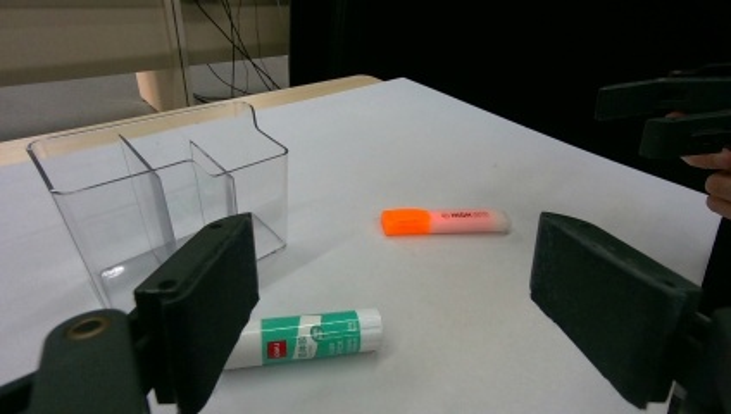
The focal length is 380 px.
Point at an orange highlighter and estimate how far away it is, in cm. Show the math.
Position in the image: (404, 221)
Edges: (381, 222), (507, 218)
Apparent size = √((507 − 381)² + (222 − 218)²) = 126 px
Physical size ≈ 11.9 cm
Distance from the camera = focal length × physical size ÷ apparent size = 380 × 11.9 ÷ 126 = 35.9 cm
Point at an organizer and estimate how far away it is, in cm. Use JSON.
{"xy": [149, 176], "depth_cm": 19.0}
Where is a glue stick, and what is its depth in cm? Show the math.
Position in the image: (283, 340)
Edges: (300, 316), (304, 359)
Apparent size = √((304 − 300)² + (359 − 316)²) = 43 px
Physical size ≈ 2.4 cm
Distance from the camera = focal length × physical size ÷ apparent size = 380 × 2.4 ÷ 43 = 21.2 cm
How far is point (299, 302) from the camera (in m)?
0.261
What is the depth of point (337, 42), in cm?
137.9
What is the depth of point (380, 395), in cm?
21.4
